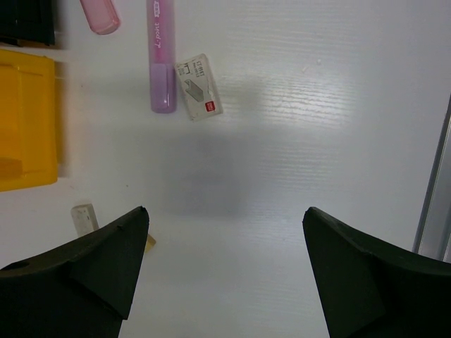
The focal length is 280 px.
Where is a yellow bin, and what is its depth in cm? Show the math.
Location: (29, 163)
Edge pixels: (28, 55), (28, 186)
Span in the image = 186 − 55 = 131 px
Actual span ≈ 11.7 cm
Distance = focal length × actual span / span in the image = 280 × 11.7 / 131 = 25.0 cm
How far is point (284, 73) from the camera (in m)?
0.260
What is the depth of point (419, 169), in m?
0.273
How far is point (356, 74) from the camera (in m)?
0.256
